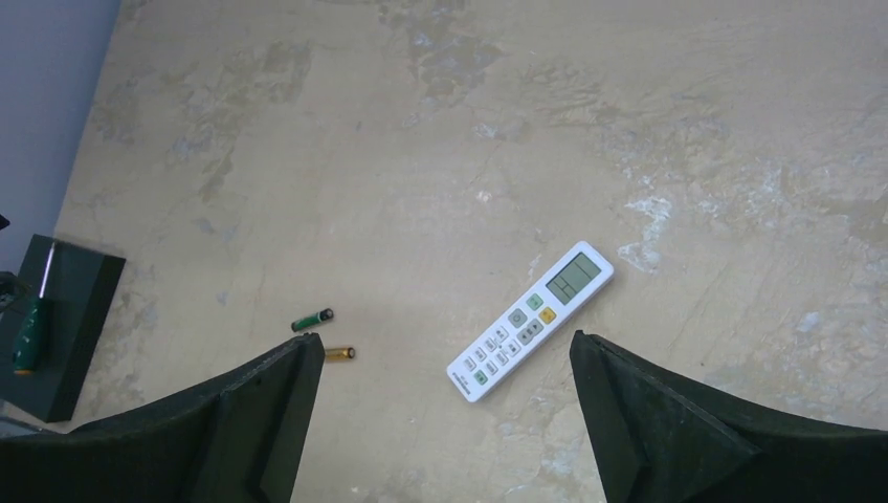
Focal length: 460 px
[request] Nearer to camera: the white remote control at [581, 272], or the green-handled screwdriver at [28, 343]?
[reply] the white remote control
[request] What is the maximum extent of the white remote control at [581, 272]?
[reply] 14.8 cm
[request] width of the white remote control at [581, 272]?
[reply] 3.5 cm
